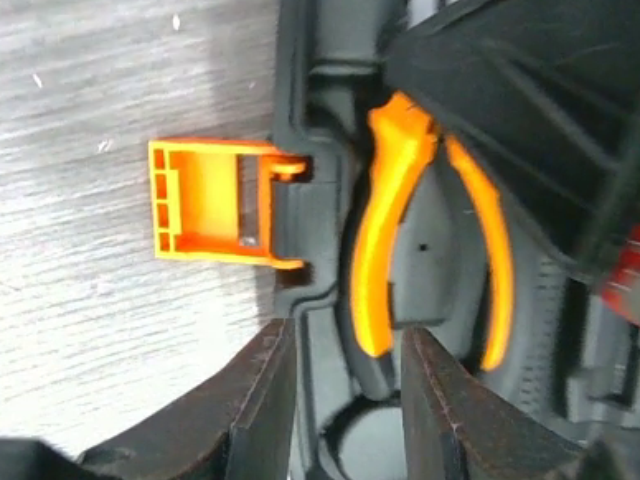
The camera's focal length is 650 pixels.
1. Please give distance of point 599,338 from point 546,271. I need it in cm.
around 3.4 cm
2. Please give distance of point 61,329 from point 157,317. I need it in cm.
around 3.0 cm
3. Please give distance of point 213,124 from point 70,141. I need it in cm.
around 4.2 cm
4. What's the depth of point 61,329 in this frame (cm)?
around 21.3 cm
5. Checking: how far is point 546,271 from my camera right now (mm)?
around 216 mm
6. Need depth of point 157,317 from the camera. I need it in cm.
around 21.8 cm
